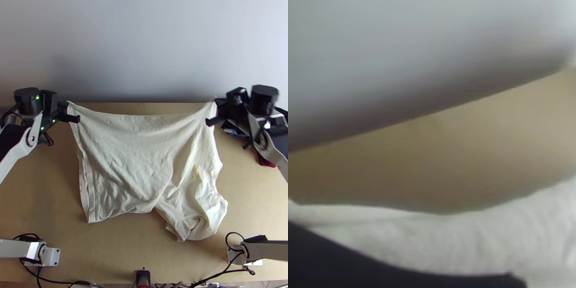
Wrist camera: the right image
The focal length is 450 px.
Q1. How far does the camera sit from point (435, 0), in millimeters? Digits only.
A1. 561

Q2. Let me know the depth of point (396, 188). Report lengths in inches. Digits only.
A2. 16.8

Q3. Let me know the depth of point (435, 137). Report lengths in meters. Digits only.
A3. 0.486

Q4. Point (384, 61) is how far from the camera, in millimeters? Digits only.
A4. 579

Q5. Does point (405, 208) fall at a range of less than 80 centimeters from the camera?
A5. Yes.

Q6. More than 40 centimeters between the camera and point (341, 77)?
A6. Yes.

